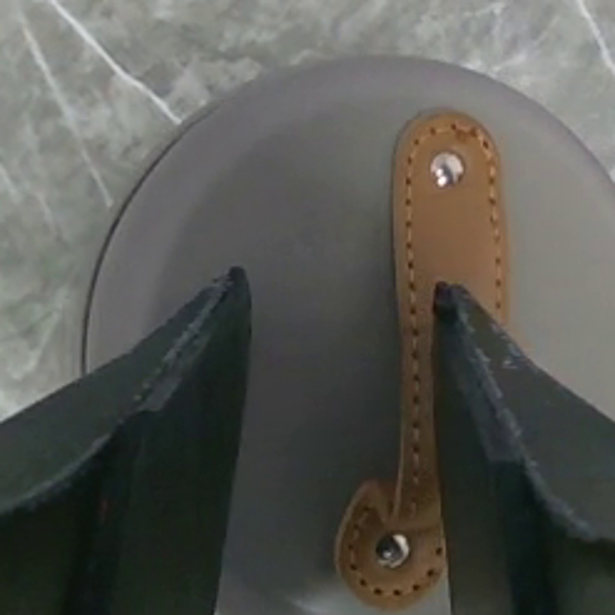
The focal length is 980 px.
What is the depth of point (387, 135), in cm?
16.5
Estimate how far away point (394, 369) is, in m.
0.163
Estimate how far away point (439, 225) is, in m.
0.162
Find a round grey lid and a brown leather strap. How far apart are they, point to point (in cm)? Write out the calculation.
Round grey lid: pixel (272, 185), depth ~ 16.0 cm
Brown leather strap: pixel (449, 230), depth ~ 16.2 cm
Difference in the image plane ~ 3.0 cm
Depth difference = 16.2 - 16.0 = 0.2 cm
Straight-line distance = sqrt(difference in the image plane**2 + depth difference**2) = sqrt(3.0**2 + 0.2**2) = 3.0 cm
